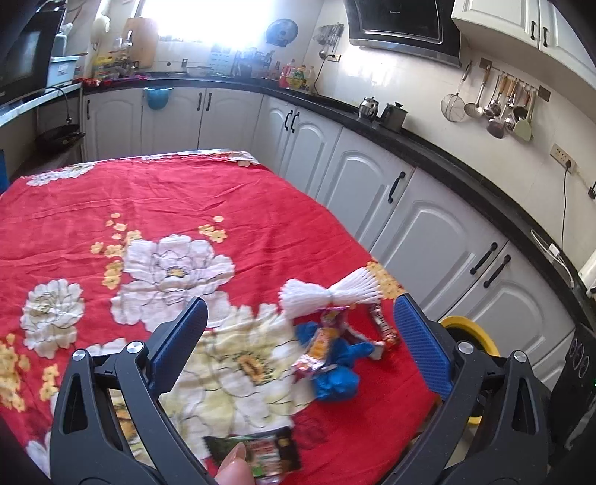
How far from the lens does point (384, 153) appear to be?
2.544 feet

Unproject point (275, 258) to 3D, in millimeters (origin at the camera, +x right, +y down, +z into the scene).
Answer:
(-32, 31, 338)

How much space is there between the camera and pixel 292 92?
48.10 inches

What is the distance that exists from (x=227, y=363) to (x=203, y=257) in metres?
0.15

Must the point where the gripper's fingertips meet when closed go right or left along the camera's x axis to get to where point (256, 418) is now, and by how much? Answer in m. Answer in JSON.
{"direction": "left", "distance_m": 0.038}

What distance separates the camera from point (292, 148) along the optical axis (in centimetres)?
124.1

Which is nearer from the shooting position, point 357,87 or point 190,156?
point 190,156

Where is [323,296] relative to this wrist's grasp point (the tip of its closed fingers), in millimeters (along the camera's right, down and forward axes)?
(31, 37, 145)

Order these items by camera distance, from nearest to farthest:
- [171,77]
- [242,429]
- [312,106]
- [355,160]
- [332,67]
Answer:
[242,429], [355,160], [312,106], [171,77], [332,67]

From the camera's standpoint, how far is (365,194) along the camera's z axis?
2.908 ft

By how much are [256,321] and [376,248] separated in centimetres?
72.9

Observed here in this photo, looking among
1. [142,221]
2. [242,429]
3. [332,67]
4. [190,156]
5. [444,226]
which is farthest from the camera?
[332,67]

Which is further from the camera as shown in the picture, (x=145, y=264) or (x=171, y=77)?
(x=171, y=77)

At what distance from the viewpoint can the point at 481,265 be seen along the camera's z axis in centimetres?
51.6

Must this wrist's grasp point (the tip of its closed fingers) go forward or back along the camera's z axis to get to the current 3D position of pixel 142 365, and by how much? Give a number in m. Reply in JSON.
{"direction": "back", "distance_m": 0.073}

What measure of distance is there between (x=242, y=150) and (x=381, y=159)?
1154 millimetres

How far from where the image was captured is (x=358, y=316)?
0.975 ft

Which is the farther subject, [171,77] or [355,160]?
[171,77]

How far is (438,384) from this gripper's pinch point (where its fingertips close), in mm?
90

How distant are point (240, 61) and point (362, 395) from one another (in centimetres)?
220.2

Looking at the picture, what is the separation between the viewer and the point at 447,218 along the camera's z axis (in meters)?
0.61

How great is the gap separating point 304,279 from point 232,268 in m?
0.10

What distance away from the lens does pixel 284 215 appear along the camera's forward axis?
429 millimetres

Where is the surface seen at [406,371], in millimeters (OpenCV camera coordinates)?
(143, 176, 240)

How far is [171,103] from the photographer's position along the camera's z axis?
108.7cm

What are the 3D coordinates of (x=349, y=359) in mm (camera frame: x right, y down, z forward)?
(54, 127, 211)

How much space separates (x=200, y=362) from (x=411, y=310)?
198 millimetres
